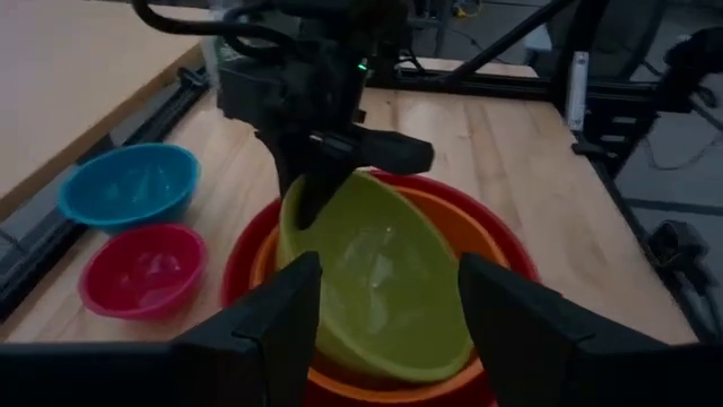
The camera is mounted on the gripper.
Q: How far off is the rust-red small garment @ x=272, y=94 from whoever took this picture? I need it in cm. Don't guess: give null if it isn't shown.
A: null
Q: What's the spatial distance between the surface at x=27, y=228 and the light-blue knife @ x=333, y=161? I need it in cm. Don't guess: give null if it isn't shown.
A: null
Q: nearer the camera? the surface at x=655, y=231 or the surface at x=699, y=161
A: the surface at x=655, y=231
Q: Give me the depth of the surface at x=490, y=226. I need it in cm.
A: 37.2 cm
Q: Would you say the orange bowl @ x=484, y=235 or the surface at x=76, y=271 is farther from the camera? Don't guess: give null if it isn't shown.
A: the surface at x=76, y=271
